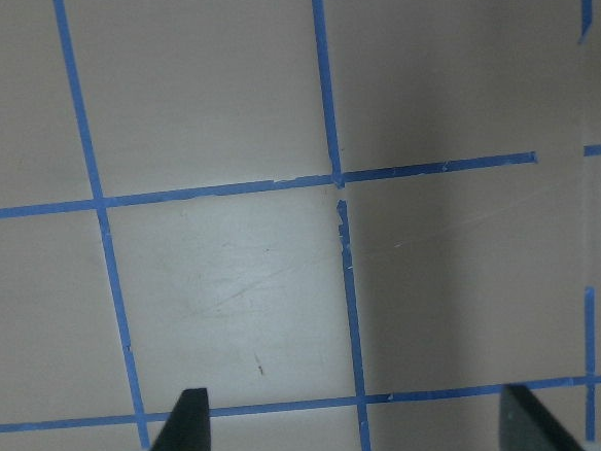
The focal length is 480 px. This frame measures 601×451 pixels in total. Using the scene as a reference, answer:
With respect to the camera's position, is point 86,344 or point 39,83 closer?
point 39,83

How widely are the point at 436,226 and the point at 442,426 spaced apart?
8.68 inches

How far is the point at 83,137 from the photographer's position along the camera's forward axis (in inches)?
18.66

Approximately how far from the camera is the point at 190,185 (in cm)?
47.7

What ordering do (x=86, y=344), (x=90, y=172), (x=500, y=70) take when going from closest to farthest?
1. (x=500, y=70)
2. (x=90, y=172)
3. (x=86, y=344)

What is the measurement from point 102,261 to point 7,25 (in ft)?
0.791

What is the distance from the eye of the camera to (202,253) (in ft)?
1.604

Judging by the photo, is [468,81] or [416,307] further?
[416,307]

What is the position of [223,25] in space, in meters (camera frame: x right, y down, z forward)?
(-0.071, -0.187, 0.448)

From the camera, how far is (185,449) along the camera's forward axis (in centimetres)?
12.2

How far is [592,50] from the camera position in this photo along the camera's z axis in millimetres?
433

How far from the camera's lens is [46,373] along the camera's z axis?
52.3 cm

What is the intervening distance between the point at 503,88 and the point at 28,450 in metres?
0.633

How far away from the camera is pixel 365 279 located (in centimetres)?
48.5

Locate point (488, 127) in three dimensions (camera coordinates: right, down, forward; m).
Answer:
(0.179, -0.094, 0.451)

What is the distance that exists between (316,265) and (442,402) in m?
0.201

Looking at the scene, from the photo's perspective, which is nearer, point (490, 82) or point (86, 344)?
point (490, 82)

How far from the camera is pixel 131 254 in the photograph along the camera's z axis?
49.3 cm

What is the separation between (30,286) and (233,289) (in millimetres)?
212

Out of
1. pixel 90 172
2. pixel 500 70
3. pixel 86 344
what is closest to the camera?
pixel 500 70

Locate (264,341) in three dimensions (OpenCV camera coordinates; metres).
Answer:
(-0.037, 0.122, 0.503)

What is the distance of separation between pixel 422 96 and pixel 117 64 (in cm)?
29.1

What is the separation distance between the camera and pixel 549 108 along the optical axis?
0.444m
